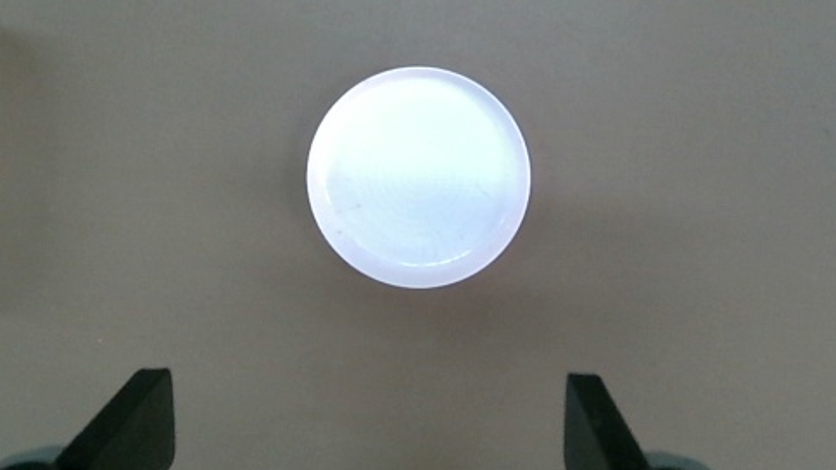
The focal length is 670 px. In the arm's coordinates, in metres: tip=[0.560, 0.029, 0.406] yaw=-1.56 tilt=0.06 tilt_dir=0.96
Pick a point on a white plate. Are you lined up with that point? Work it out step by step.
White plate: at (417, 161)
Where the gripper would land: (426, 178)
Offset right in the picture ≈ -0.008 m
Offset up in the picture ≈ 0.015 m
Picture right, in the arm's axes = (cos(yaw), sin(yaw)) = (cos(-1.56), sin(-1.56)) = (0.011, -1.000)
Picture up, in the arm's axes = (-sin(yaw), cos(yaw)) = (1.000, 0.011)
Move = offset right × picture right + offset up × picture up = -0.008 × (0.011, -1.000) + 0.015 × (1.000, 0.011) = (0.015, 0.008) m
Target = tip + move = (0.560, 0.029) + (0.015, 0.008) = (0.575, 0.037) m
Length of the move = √(0.015² + 0.008²) = 0.017 m
Lined up (within 0.02 m)? 0.017 < 0.02, so yes
